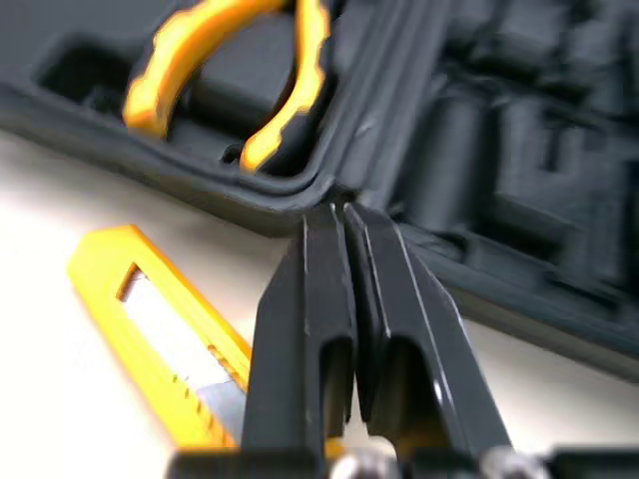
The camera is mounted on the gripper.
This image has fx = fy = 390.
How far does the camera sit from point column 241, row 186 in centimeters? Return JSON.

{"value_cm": 10.2}

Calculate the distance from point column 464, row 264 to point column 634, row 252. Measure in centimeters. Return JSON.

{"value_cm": 5.9}

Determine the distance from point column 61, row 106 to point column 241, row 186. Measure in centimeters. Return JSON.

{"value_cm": 5.3}

